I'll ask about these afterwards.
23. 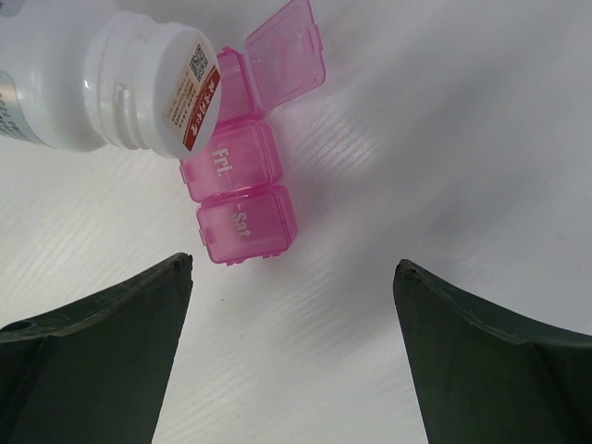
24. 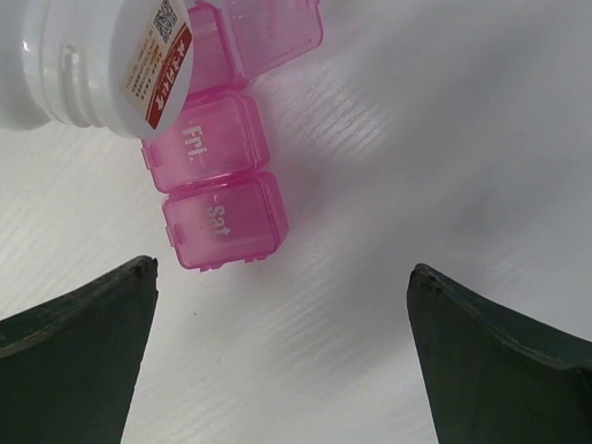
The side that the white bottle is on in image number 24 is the left.
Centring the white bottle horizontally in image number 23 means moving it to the right.
